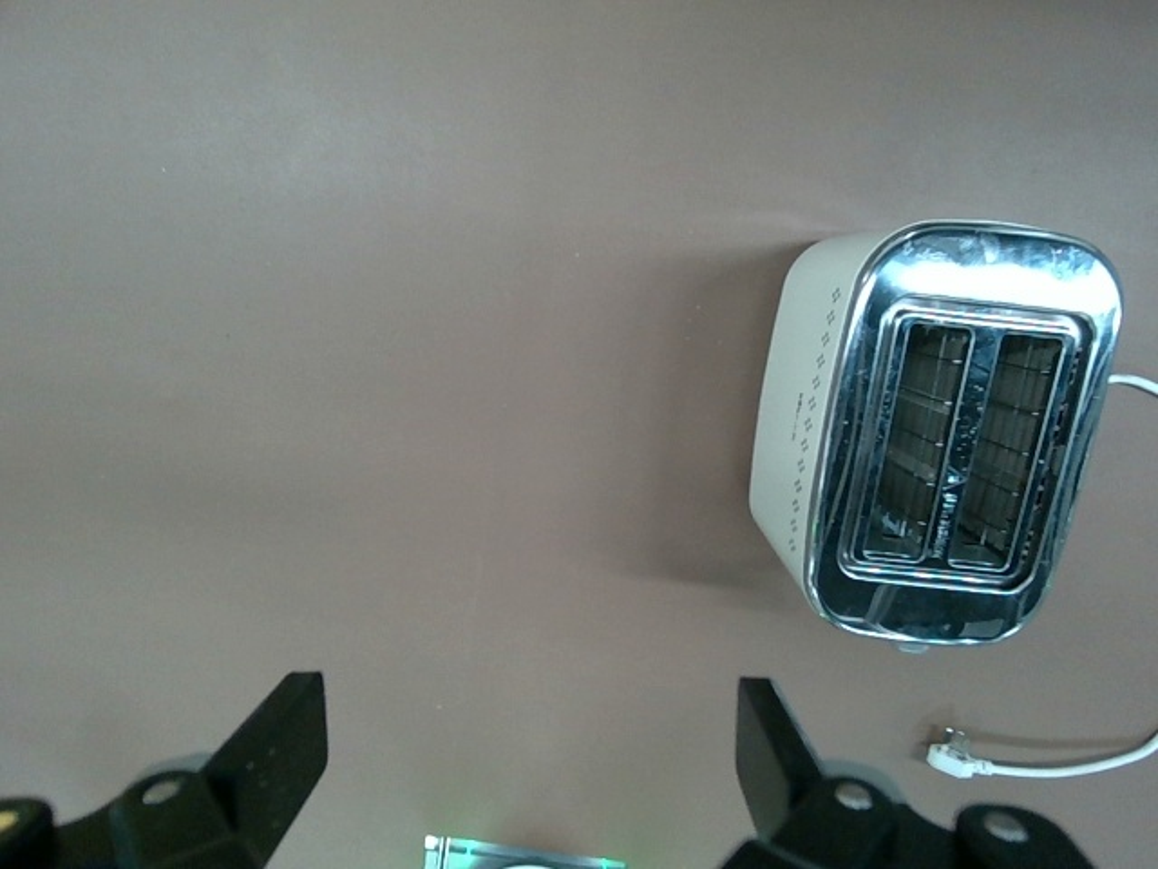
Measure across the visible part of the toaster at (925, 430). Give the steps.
True size ≈ 24.5 cm
Endpoints: (884, 636), (967, 221)
Size in pixels = √((967 - 884)² + (636 - 221)²) = 423 px
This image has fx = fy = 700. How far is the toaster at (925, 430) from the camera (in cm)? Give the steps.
Depth = focal length × true size / size in pixels = 700 × 24.5 / 423 = 40.5 cm
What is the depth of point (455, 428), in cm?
58.1
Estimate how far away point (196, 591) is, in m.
0.61
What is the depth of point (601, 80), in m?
0.52
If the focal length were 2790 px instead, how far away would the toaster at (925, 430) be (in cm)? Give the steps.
Depth = focal length × true size / size in pixels = 2790 × 24.5 / 423 = 161.6 cm
